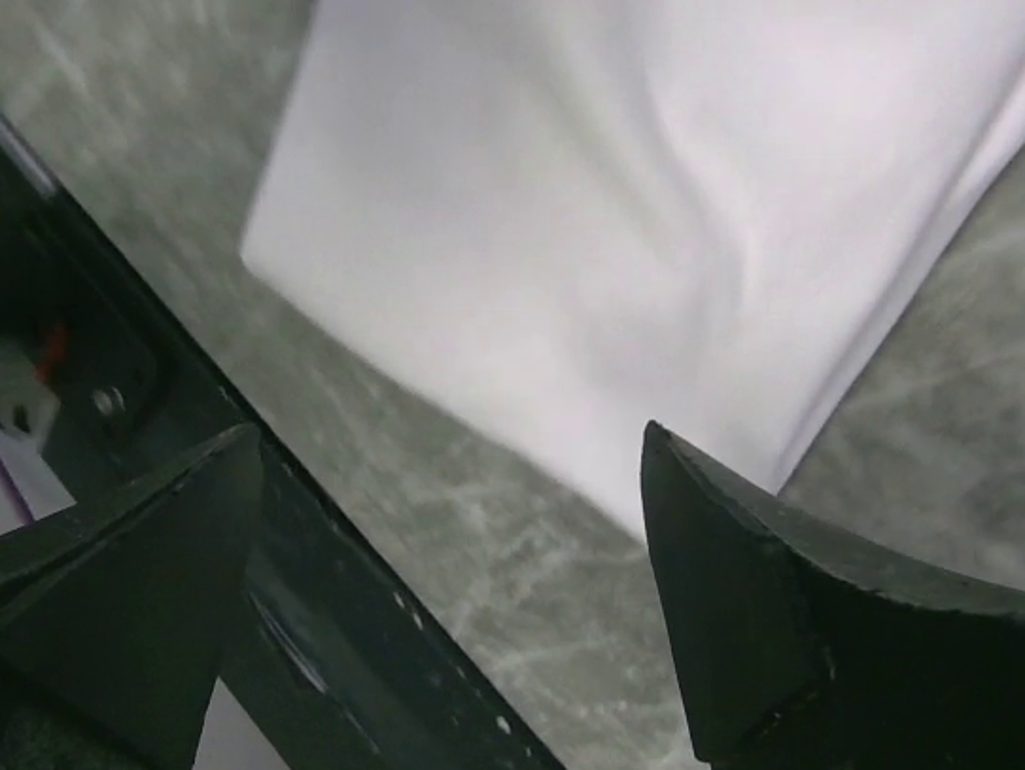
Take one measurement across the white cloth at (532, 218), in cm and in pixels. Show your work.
Actual span ~ 22.8 cm
Edge pixels: (252, 218), (963, 218)
Span in the image = 963 - 252 = 711 px
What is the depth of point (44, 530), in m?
0.092
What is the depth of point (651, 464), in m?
0.137
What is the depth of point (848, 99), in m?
0.186
